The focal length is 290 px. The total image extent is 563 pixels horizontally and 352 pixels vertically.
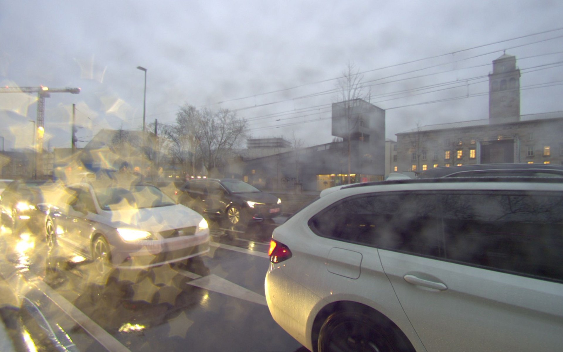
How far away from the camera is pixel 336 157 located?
45.1 m

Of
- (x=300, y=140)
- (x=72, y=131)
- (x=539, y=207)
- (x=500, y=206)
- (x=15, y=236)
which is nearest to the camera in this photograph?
(x=539, y=207)

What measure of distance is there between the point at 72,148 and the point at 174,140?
105ft

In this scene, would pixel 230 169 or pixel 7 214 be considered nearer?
pixel 7 214

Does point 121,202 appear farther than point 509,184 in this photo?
Yes

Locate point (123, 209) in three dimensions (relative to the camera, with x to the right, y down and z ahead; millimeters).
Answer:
(-3201, 689, 6087)

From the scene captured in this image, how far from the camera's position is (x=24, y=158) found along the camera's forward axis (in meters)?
43.1

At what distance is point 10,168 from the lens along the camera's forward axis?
49636 millimetres

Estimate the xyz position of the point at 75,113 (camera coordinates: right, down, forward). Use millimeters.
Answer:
(-23626, -7029, 34229)

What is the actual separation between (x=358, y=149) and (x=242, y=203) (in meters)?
36.2

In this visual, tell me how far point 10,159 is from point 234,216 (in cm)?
5962

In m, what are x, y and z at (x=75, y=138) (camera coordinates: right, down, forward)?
(-23.45, -4.09, 34.01)

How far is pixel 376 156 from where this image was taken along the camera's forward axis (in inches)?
1852

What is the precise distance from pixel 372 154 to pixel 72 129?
40566mm

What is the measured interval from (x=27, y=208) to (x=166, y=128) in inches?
2738

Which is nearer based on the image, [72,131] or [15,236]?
[15,236]

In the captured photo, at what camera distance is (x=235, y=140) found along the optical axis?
79.5 m

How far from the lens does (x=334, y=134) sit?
45462mm

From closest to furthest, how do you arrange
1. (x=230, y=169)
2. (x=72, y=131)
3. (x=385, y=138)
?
1. (x=72, y=131)
2. (x=385, y=138)
3. (x=230, y=169)

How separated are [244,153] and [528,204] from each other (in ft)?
257

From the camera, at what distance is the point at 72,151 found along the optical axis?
3392 cm

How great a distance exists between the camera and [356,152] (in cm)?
4279

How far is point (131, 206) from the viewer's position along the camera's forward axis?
20.1 feet
